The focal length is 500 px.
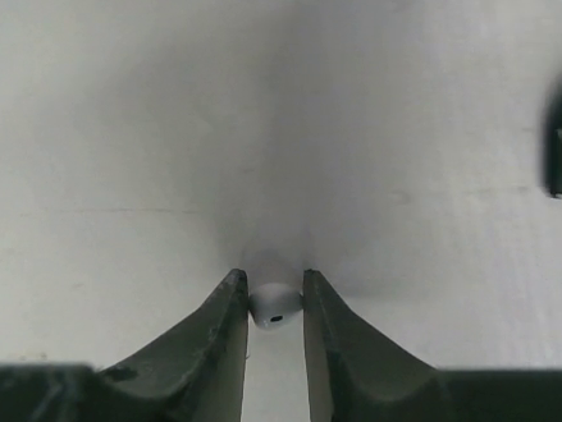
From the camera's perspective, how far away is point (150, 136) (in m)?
0.140

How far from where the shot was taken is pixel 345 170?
0.135 metres

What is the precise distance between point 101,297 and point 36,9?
0.090m

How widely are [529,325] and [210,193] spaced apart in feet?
0.332

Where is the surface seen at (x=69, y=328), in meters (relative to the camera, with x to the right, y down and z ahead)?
(-0.075, 0.042, 0.176)

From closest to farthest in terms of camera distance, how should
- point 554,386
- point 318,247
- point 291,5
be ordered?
point 554,386 → point 291,5 → point 318,247

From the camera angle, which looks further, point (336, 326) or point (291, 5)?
point (291, 5)

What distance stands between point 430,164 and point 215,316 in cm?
6.9

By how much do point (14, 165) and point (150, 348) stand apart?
95 millimetres

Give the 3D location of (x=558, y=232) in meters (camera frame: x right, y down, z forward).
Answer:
(0.074, 0.006, 0.132)

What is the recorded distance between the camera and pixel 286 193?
14.1cm

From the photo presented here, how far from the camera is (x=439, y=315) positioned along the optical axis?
0.488ft

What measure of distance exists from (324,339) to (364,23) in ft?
0.245

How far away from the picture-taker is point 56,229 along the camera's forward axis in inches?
6.26

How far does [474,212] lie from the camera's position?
0.134 meters

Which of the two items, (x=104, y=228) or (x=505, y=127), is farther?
(x=104, y=228)

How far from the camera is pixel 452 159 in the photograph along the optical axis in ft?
0.424

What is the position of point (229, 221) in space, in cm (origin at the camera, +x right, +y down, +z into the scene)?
(-1.5, 0.3, 14.8)

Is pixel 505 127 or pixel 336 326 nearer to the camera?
pixel 336 326

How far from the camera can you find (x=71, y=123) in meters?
0.143

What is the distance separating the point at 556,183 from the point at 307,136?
0.064m

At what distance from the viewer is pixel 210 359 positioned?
0.267 feet

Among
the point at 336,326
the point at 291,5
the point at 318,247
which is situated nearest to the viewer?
the point at 336,326
